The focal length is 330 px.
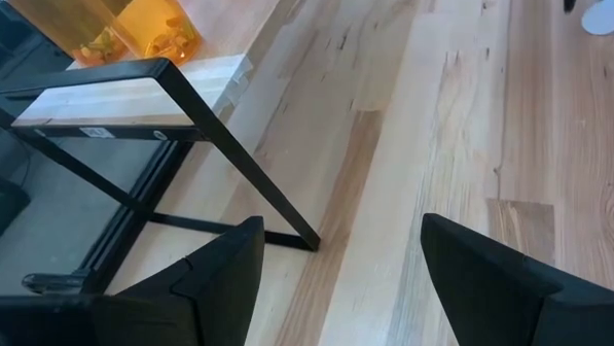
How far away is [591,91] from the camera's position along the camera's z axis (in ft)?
0.814

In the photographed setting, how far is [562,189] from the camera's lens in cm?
21.7

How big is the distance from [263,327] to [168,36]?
7.99 inches

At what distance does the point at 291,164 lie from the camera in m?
0.324

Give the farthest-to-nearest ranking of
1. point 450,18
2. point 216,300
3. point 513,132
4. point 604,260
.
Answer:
point 450,18, point 513,132, point 604,260, point 216,300

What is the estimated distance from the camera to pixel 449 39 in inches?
13.29

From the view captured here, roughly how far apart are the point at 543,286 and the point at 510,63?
29.4 centimetres

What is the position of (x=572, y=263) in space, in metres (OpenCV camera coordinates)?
(0.157, 0.053, 0.193)

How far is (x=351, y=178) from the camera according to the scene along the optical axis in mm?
288

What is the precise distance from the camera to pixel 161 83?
13.4 cm

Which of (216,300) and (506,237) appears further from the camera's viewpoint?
(506,237)

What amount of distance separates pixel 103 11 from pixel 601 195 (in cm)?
31.0

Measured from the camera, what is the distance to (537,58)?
284 mm

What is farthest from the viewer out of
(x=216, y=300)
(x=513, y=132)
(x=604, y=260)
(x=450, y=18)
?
(x=450, y=18)

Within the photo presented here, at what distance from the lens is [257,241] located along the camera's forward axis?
0.094 metres

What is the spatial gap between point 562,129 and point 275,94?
0.283 meters

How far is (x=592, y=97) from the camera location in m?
0.245

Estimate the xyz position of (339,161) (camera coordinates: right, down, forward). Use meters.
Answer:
(0.030, -0.011, 0.303)

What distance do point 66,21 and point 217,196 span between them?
0.184 m

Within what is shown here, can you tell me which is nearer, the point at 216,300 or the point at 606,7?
the point at 216,300

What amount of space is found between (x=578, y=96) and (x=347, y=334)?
0.813 ft

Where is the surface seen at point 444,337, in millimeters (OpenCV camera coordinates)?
(82, 98, 197)

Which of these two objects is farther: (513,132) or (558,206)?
(513,132)
